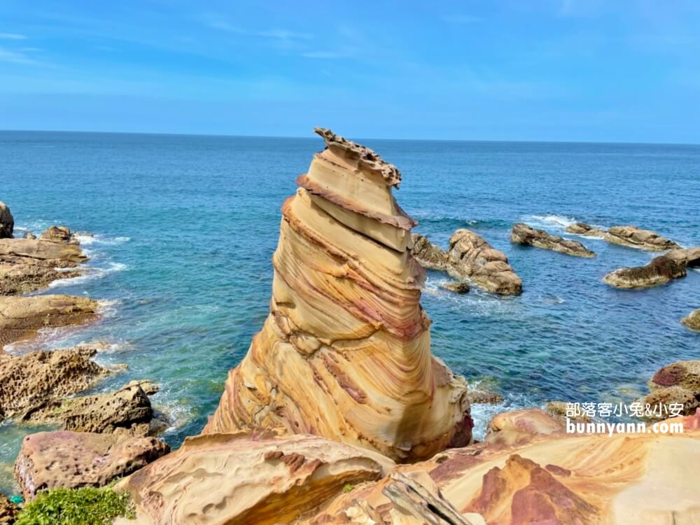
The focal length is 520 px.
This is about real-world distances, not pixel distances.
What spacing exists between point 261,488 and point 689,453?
25.2ft

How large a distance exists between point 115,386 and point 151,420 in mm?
3309

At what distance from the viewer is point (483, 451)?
36.3ft

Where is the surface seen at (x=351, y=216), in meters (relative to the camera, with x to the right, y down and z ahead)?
(0.04, -1.03, 11.64)

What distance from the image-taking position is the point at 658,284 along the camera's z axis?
1348 inches

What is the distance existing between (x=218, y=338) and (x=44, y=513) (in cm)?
1482

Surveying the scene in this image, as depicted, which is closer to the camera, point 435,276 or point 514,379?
point 514,379

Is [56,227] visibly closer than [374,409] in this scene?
No

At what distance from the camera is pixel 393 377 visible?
11.5m

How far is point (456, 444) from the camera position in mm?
13750

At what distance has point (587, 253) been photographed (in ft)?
138

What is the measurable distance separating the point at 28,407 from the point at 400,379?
46.6ft

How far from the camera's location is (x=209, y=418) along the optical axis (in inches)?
624

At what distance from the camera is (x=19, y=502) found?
44.4ft

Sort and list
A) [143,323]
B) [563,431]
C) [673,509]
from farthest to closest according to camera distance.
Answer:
1. [143,323]
2. [563,431]
3. [673,509]

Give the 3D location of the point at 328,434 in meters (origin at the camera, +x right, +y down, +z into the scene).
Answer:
(-0.50, 4.03, 12.15)

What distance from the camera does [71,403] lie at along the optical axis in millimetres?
18188

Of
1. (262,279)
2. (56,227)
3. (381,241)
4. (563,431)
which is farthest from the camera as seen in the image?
(56,227)

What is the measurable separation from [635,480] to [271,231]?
1723 inches

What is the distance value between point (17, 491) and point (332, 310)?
400 inches

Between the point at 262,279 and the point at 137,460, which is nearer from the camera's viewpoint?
the point at 137,460

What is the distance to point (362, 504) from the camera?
7.96 metres

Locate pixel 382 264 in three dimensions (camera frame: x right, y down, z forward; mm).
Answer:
(726, 39, 11547)
